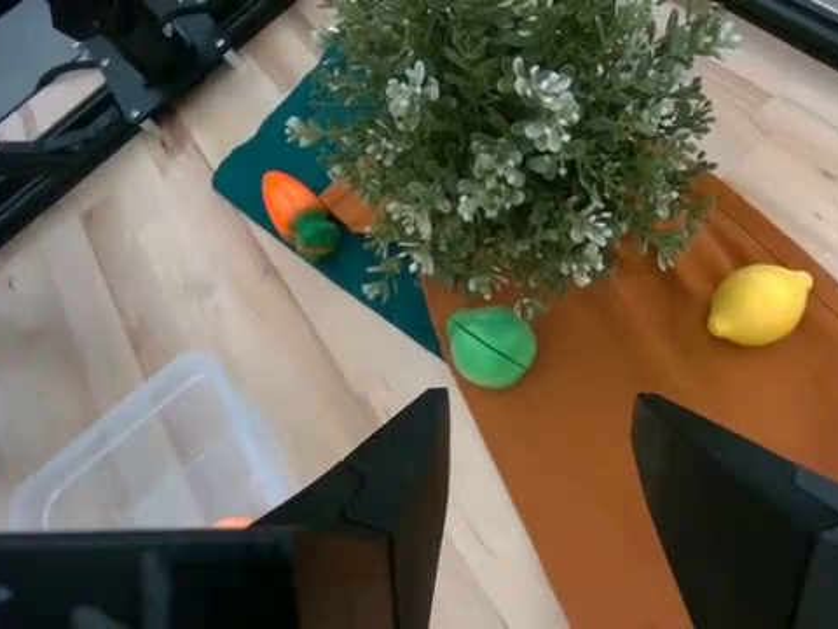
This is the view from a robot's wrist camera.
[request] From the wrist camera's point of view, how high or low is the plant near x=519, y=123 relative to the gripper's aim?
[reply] 2.0 inches up
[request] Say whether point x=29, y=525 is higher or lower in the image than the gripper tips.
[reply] lower
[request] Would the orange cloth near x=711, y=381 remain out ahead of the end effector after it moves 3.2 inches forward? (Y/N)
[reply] Y
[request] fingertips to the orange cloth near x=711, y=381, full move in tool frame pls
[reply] 4.8 inches to the right; 3.5 inches down; 7.6 inches forward
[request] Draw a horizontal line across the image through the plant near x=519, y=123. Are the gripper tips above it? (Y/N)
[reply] N
